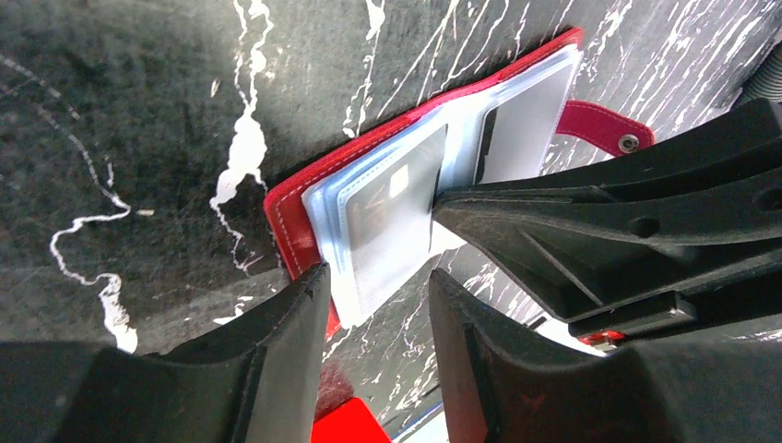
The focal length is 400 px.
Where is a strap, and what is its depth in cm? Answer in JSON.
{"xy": [620, 136], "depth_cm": 19.5}
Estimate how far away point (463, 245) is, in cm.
25.2
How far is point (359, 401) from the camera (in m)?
0.299
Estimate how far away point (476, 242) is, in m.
0.181
